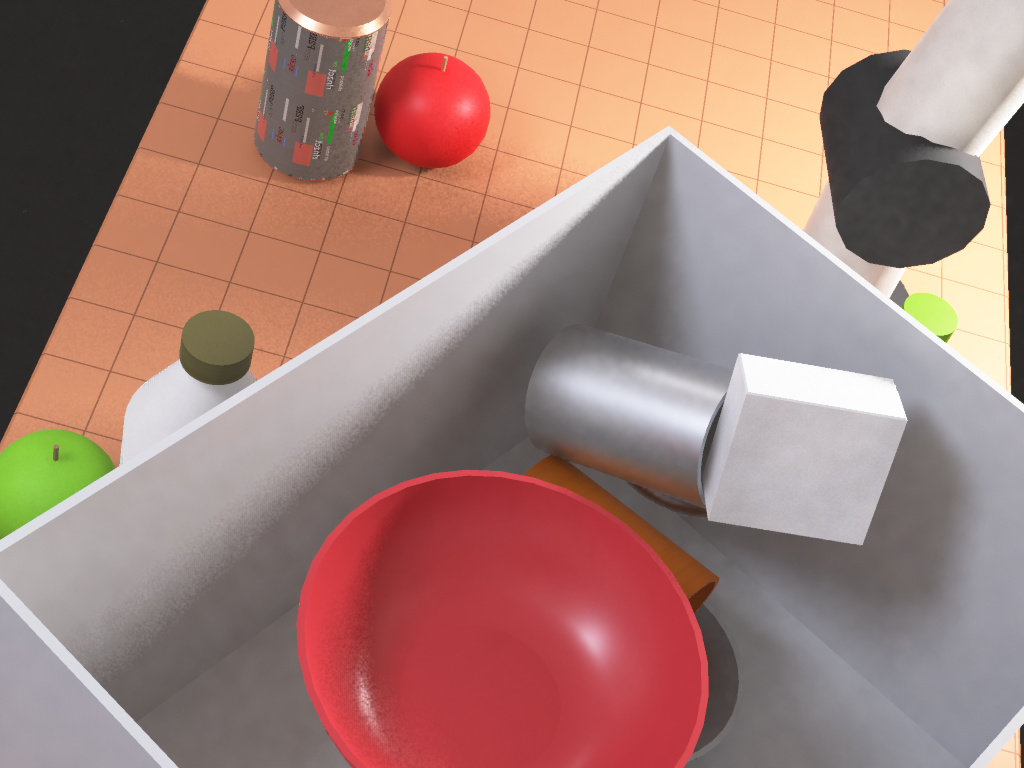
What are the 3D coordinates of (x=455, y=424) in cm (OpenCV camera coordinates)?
(-2.8, 2.0, 90.4)

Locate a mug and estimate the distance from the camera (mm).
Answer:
(628, 412), 830 mm

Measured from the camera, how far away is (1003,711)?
0.89 metres

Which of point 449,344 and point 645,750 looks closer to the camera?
point 645,750

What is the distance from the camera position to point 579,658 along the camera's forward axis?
762mm

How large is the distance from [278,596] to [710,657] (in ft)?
0.73

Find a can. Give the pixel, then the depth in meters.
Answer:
[319,85], 1.035 meters

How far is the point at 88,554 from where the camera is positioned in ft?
2.26

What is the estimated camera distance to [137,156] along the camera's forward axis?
1.08 m

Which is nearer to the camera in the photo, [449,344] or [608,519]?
[608,519]

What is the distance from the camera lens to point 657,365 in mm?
837

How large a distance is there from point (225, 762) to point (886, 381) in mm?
352

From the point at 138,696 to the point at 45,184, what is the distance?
4.993ft

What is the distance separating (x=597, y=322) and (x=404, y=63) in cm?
23.8

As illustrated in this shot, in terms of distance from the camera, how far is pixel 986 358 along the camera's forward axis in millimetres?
1134

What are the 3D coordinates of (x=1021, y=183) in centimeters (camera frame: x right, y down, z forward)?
(75.6, -29.7, 267.3)

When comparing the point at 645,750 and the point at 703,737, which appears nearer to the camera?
the point at 645,750

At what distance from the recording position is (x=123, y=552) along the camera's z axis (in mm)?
712

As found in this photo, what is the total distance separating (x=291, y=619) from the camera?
0.90 meters
